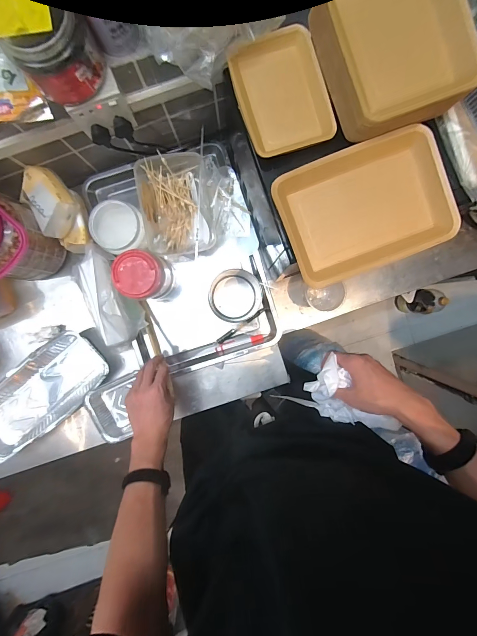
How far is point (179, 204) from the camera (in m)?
0.636
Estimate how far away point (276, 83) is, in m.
0.442
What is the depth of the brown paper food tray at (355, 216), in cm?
47.1
